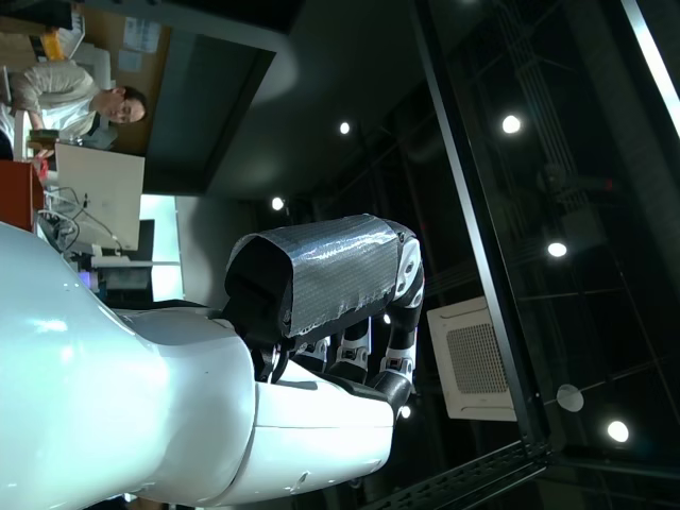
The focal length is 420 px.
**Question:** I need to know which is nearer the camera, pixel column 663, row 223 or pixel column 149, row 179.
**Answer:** Pixel column 663, row 223.

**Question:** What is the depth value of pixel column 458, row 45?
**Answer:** 3.63 m.

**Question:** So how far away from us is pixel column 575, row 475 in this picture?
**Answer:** 2.87 m.

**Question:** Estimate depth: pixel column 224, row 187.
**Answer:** 5.08 m.

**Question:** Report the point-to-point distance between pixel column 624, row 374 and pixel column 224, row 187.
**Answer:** 4.36 m.

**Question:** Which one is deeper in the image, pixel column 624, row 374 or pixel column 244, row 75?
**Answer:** Pixel column 244, row 75.

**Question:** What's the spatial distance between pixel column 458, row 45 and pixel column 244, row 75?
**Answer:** 1.92 m.

